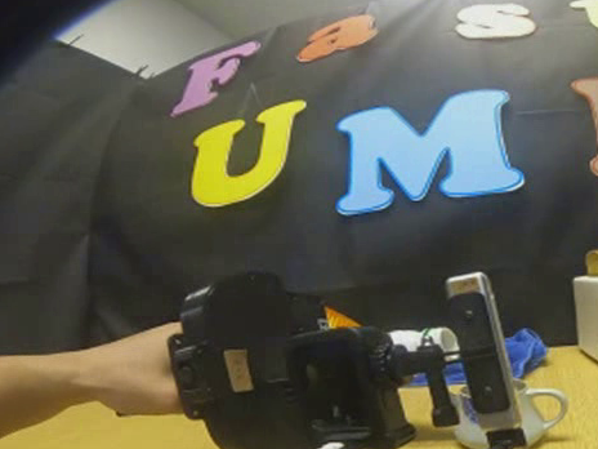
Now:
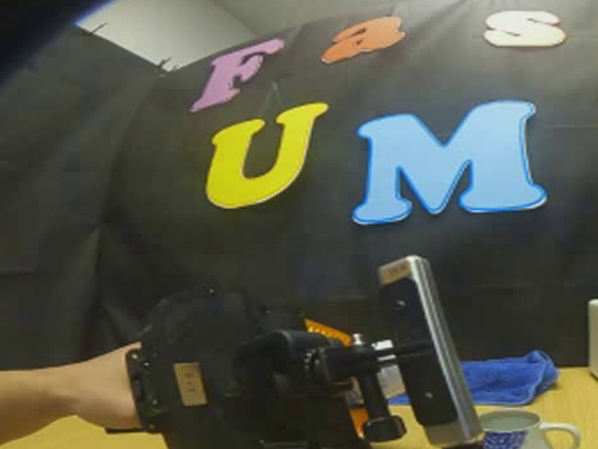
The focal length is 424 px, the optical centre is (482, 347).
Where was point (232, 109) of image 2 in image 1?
[212, 111]
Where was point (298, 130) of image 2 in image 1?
[278, 128]
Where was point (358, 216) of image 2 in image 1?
[342, 207]
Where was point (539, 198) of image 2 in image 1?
[517, 181]
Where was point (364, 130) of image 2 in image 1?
[343, 125]
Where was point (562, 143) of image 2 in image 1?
[537, 128]
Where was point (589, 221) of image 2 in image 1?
[569, 201]
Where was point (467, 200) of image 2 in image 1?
[447, 186]
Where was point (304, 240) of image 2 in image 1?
[291, 233]
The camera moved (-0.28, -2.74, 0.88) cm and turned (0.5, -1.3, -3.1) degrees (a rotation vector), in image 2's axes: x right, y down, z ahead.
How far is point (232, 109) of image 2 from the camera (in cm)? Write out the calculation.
Match in image 1: (212, 111)
Lens distortion: too large to triangulate
Estimated depth ≈ 74.5 cm
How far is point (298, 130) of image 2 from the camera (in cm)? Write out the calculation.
Match in image 1: (278, 128)
Lens distortion: too large to triangulate
Estimated depth ≈ 72.7 cm
